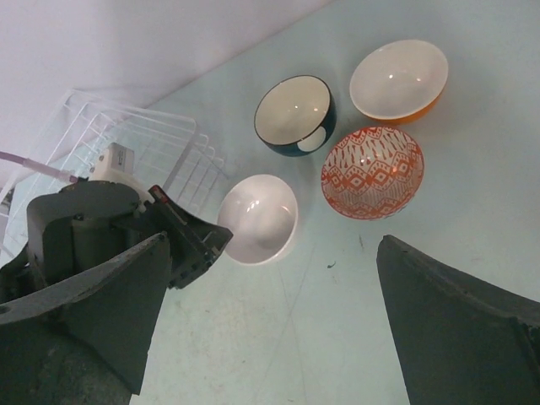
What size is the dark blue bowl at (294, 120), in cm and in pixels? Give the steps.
Actual size ≈ 11.2 cm
Edge pixels: (268, 145), (327, 86)
Size in pixels = √((327 − 268)² + (145 − 86)²) = 83 px
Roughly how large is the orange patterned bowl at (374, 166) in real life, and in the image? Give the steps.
Actual size ≈ 11.5 cm
Edge pixels: (321, 173), (423, 173)
Size in pixels = 423 − 321 = 102 px
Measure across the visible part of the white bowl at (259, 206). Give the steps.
Actual size ≈ 10.9 cm
Edge pixels: (247, 178), (270, 262)
Size in pixels = √((270 − 247)² + (262 − 178)²) = 87 px
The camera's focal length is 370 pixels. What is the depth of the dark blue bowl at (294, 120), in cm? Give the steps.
Distance = focal length × actual size ÷ size in pixels = 370 × 11.2 ÷ 83 = 49.9 cm
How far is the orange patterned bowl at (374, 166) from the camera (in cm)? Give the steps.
Distance = focal length × actual size ÷ size in pixels = 370 × 11.5 ÷ 102 = 41.7 cm
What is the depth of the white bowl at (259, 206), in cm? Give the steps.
Distance = focal length × actual size ÷ size in pixels = 370 × 10.9 ÷ 87 = 46.4 cm
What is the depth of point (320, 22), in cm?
61.4
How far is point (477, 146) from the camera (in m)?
0.420
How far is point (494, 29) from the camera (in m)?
0.466
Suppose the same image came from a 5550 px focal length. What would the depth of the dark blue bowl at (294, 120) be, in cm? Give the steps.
Distance = focal length × actual size ÷ size in pixels = 5550 × 11.2 ÷ 83 = 748.9 cm
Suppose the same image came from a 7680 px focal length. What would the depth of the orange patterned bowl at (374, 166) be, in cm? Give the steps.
Distance = focal length × actual size ÷ size in pixels = 7680 × 11.5 ÷ 102 = 865.9 cm
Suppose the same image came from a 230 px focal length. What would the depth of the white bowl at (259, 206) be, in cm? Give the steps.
Distance = focal length × actual size ÷ size in pixels = 230 × 10.9 ÷ 87 = 28.8 cm
